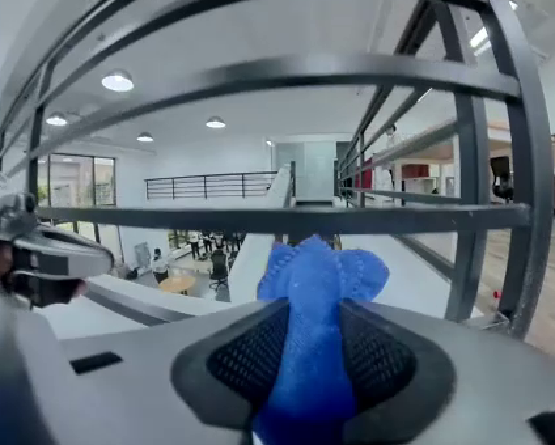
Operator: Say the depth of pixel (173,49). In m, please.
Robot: 3.14
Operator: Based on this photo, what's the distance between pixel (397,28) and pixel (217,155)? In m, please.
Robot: 6.37
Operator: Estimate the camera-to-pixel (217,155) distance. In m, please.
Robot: 6.77
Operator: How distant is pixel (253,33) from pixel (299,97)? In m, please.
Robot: 2.66
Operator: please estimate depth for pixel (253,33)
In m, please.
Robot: 2.86
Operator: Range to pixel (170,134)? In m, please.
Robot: 6.73
